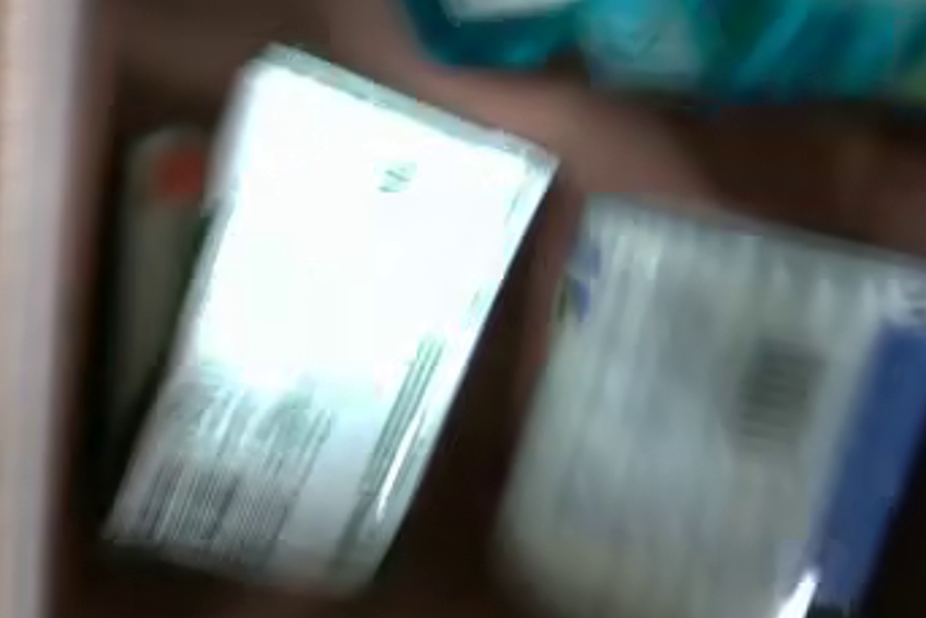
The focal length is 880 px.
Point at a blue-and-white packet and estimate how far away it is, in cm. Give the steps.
Pixel: (726, 443)
Endpoints: (532, 407), (894, 502)
Size in pixels = √((894 − 532)² + (502 − 407)²) = 374 px
Physical size ≈ 6.9 cm
Distance from the camera = focal length × physical size ÷ size in pixels = 880 × 6.9 ÷ 374 = 16.2 cm
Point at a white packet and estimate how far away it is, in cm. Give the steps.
Pixel: (323, 334)
Endpoints: (212, 571), (408, 98)
Size in pixels = √((408 − 212)² + (571 − 98)²) = 512 px
Physical size ≈ 9.2 cm
Distance from the camera = focal length × physical size ÷ size in pixels = 880 × 9.2 ÷ 512 = 15.8 cm
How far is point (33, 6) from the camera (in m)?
0.177
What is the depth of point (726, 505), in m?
0.168
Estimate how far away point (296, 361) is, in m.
0.153
